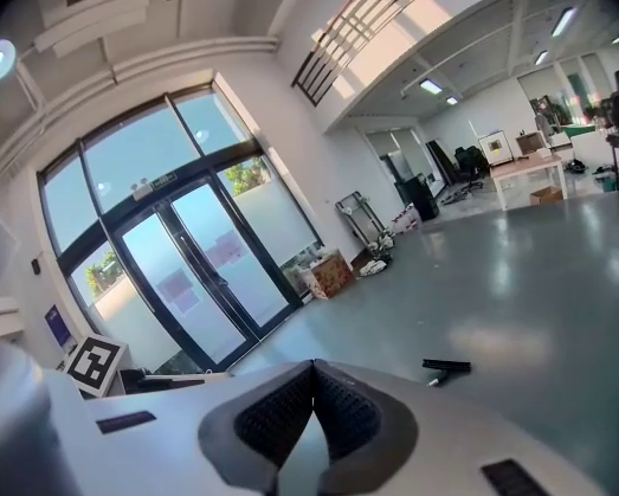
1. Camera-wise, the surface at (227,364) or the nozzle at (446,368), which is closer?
nozzle at (446,368)
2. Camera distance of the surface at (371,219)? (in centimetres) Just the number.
294.9
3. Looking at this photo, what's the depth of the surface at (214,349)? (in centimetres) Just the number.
193.0
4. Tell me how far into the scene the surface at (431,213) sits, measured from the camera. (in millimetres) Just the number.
3331
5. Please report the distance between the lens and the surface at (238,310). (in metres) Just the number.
2.160
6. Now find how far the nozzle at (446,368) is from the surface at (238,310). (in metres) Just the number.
2.248
